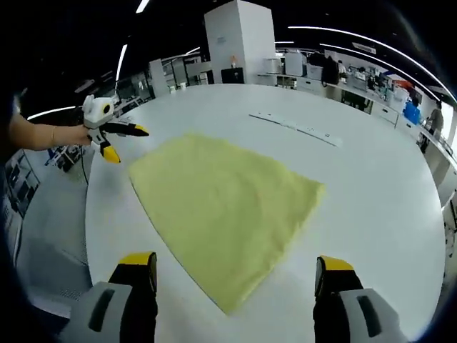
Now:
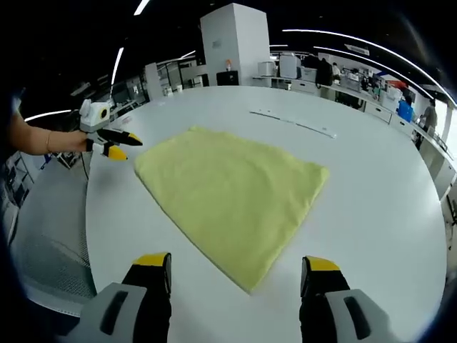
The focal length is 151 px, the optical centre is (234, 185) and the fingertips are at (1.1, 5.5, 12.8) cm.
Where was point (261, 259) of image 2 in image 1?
[242, 284]
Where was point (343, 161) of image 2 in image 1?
[343, 175]
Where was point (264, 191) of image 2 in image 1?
[253, 210]
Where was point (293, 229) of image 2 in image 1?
[278, 257]
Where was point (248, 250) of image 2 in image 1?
[231, 273]
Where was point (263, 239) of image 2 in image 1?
[248, 262]
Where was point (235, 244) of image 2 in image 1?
[218, 267]
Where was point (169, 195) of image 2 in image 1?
[158, 207]
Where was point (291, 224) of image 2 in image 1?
[277, 250]
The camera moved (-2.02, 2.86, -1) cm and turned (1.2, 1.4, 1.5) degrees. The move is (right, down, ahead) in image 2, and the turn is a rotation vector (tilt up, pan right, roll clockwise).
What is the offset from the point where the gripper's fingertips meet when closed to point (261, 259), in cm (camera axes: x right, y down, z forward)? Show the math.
Same point in image 1: (242, 284)
Lens distortion: too large to triangulate
Depth ≈ 14.1 cm
Right of the camera ≈ 2.8 cm
Down from the camera ≈ 7.6 cm
Offset = (right, down, depth) - fingertips = (2.8, 7.6, 14.1) - (1.1, 5.5, 12.8) = (1.7, 2.1, 1.3) cm
Between the fingers? no
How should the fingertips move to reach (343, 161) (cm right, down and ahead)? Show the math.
Same point in image 1: (343, 175)
Lens distortion: too large to triangulate
Depth ≈ 24.5 cm
Right of the camera ≈ 22.0 cm
Down from the camera ≈ -5.0 cm
Offset = (right, down, depth) - fingertips = (22.0, -5.0, 24.5) - (1.1, 5.5, 12.8) = (20.9, -10.5, 11.7) cm
Between the fingers? no
